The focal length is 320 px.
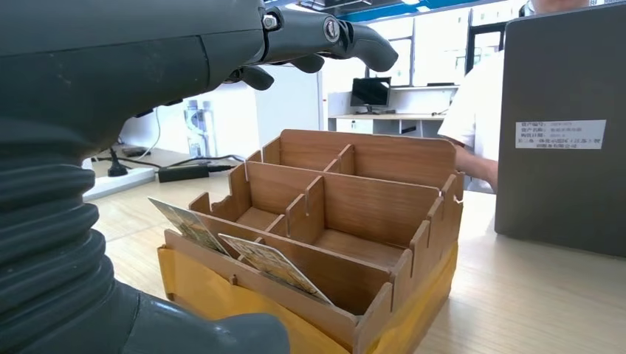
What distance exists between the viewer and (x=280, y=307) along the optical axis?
19.3cm

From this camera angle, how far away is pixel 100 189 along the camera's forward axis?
61.6 cm
